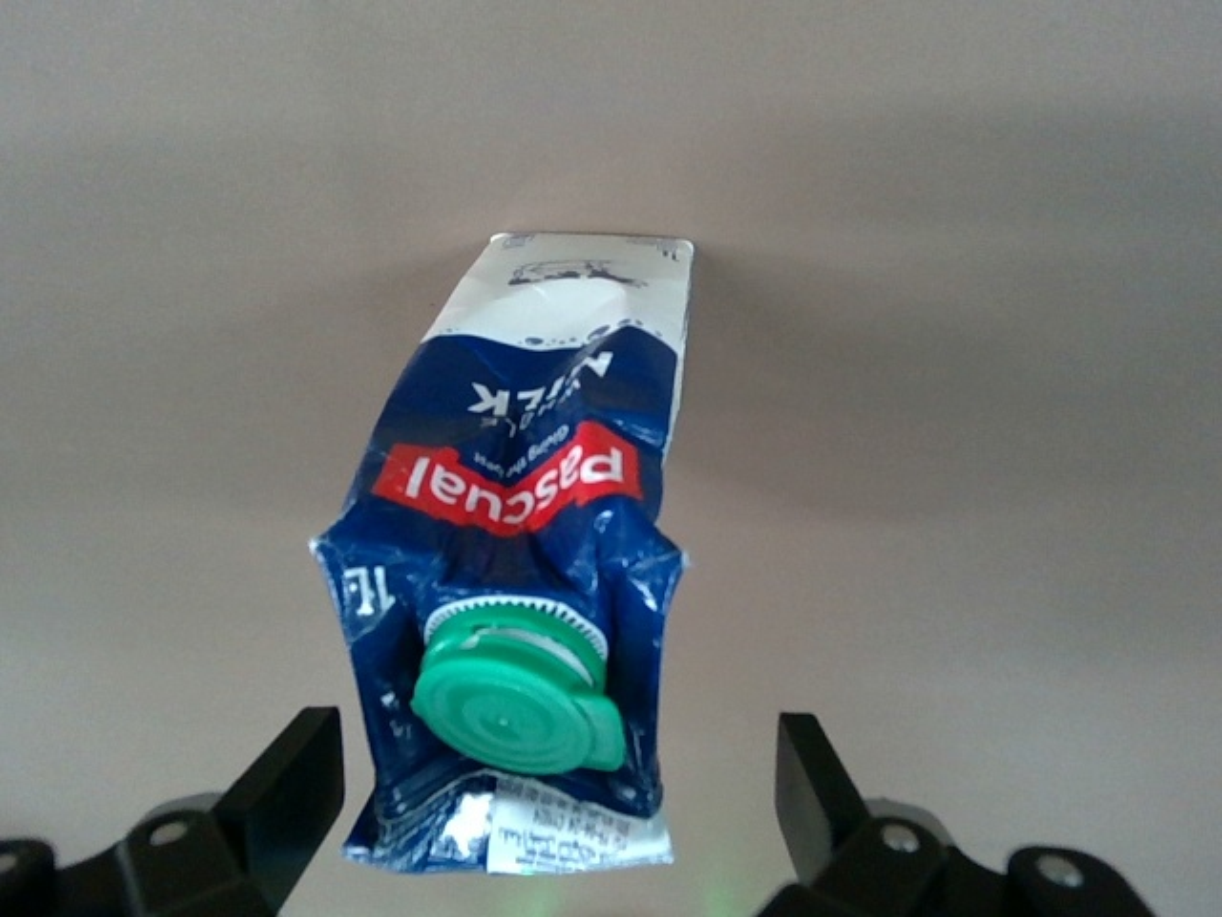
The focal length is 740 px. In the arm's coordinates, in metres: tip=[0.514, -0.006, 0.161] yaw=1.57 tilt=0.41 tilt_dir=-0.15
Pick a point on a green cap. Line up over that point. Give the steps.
Green cap: pixel (518, 696)
Going straight down, the gripper lands at: (567, 730)
Error right in the image ≈ -0.002 m
Error up in the image ≈ 0.047 m
Image right, in the arm's axes = (cos(yaw), sin(yaw)) = (cos(1.57), sin(1.57)) = (0.001, 1.000)
Image up, in the arm's axes = (-sin(yaw), cos(yaw)) = (-1.000, 0.001)
Move = error right × image right + error up × image up = -0.002 × (0.001, 1.000) + 0.047 × (-1.000, 0.001) = (-0.047, -0.002) m
New position = tip + move = (0.514, -0.006) + (-0.047, -0.002) = (0.467, -0.008) m
Length of the move = √((-0.047)² + (-0.002)²) = 0.047 m
Lined up to begin with (within 0.02 m)? 0.047 ≥ 0.02, so no
